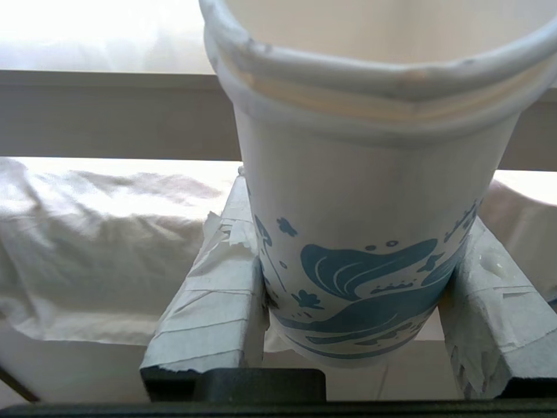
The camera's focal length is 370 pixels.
Camera-to-surface at column 177, row 262 range? 70.0 cm
What is the distance between the camera and the surface at column 47, row 287? 74.8 cm
What distance is the surface at column 36, row 23 from the camera at? 47.9 cm
How far into the scene is the surface at column 192, row 177, counting from the camera? 71.6 cm
What's the length of the vector from the surface at column 98, row 234 to the surface at column 36, row 23? 35.3 cm
Who's farther from the camera here, the surface at column 98, row 234 or the surface at column 71, row 84? the surface at column 98, row 234
